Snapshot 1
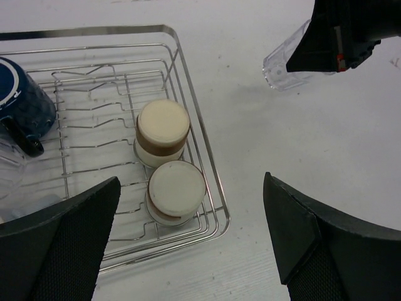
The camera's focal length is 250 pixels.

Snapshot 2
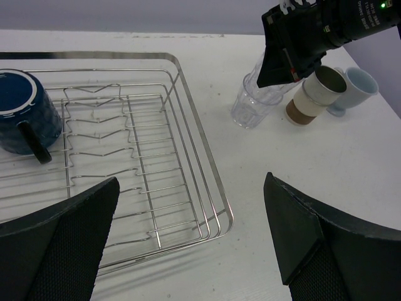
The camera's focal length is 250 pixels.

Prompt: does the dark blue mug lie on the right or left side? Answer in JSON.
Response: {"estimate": "left"}

